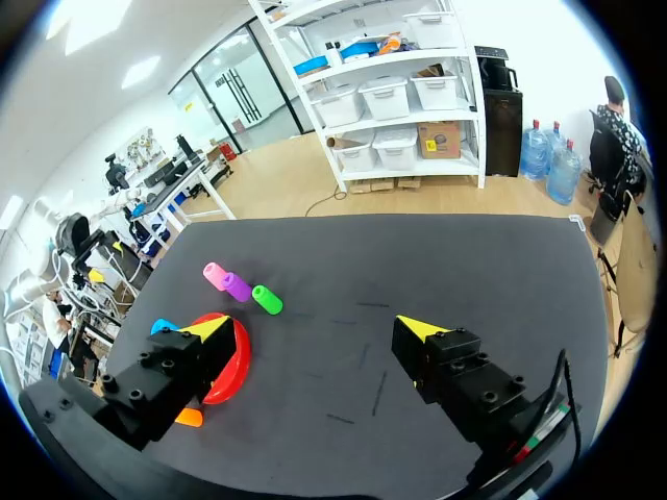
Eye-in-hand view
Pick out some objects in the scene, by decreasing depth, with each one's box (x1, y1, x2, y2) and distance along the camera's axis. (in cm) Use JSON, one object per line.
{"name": "cardboard box", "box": [348, 180, 371, 194], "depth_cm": 166.7}
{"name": "cardboard box", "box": [371, 178, 395, 192], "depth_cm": 156.1}
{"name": "white plastic storage bin", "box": [334, 129, 378, 172], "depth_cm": 147.5}
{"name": "cardboard box", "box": [397, 176, 421, 189], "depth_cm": 143.2}
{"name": "white plastic storage bin", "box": [373, 126, 418, 171], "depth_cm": 125.4}
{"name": "cardboard box", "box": [418, 122, 461, 159], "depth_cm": 121.9}
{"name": "white metal shelf", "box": [342, 144, 479, 181], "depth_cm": 119.2}
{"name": "white plastic storage bin", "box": [312, 84, 363, 127], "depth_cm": 117.1}
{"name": "white metal shelf", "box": [323, 98, 478, 136], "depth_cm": 106.3}
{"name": "white plastic storage bin", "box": [359, 76, 410, 120], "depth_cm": 102.5}
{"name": "white plastic storage bin", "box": [411, 75, 459, 110], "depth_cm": 92.4}
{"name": "purple cup", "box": [222, 273, 252, 302], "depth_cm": 37.5}
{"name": "red plate", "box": [193, 312, 251, 404], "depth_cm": 26.8}

